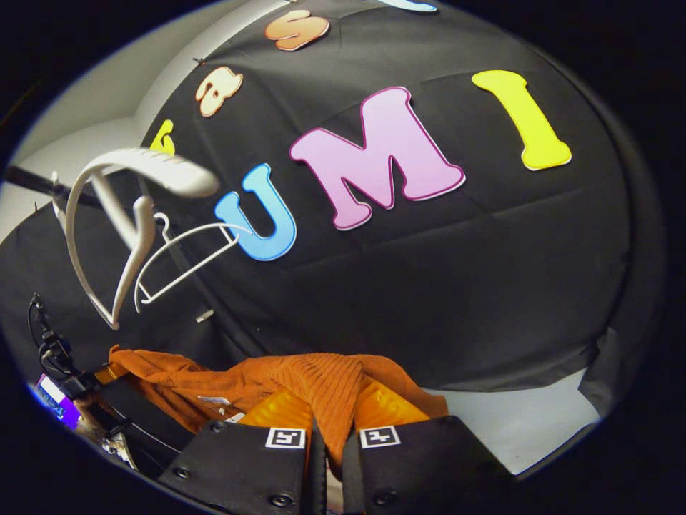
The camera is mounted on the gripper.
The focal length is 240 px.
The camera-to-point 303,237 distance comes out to 633 mm.
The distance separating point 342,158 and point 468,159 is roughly 278 mm.
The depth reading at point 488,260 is 450 mm.
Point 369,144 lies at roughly 437 mm from the camera.
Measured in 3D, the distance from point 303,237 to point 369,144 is 336 mm.
